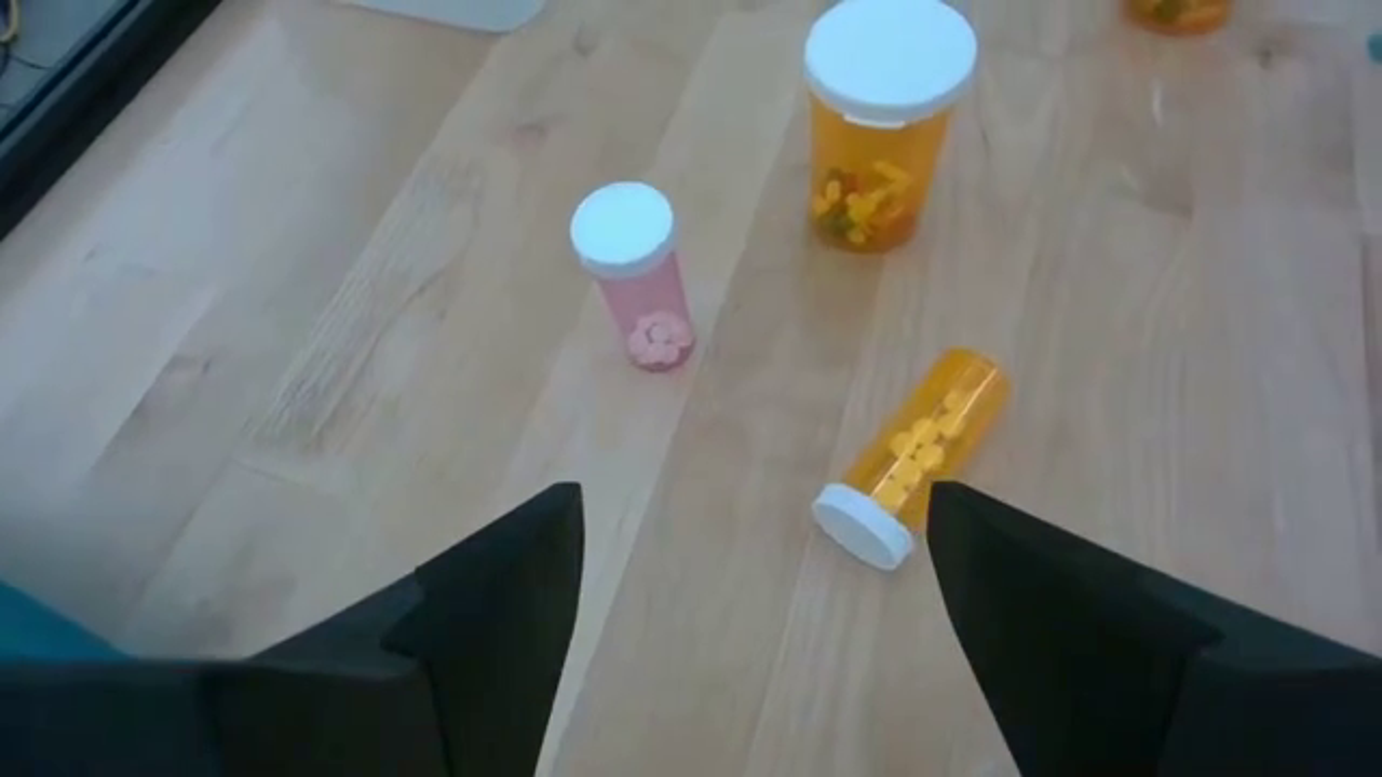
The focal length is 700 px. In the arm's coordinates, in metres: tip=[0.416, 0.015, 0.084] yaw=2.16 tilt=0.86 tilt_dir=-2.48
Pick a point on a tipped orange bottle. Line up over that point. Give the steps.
Tipped orange bottle: pixel (914, 458)
Going straight down, the gripper lands at: (764, 626)
Gap right in the image: about 0.042 m
Gap up in the image: about 0.040 m
Image right, in the arm's axes = (cos(yaw), sin(yaw)) = (cos(2.16), sin(2.16)) = (-0.556, 0.831)
Image up, in the arm's axes = (-sin(yaw), cos(yaw)) = (-0.831, -0.556)
Move = gap right * image right + gap up * image up = 0.042 * (-0.556, 0.831) + 0.040 * (-0.831, -0.556) = (-0.057, 0.013) m
New position = tip + move = (0.416, 0.015) + (-0.057, 0.013) = (0.359, 0.028) m
Distance to move = sqrt((-0.057)^2 + 0.013^2) = 0.058 m
Lined up before moving (within 0.02 m)? 0.058 >= 0.02, so no
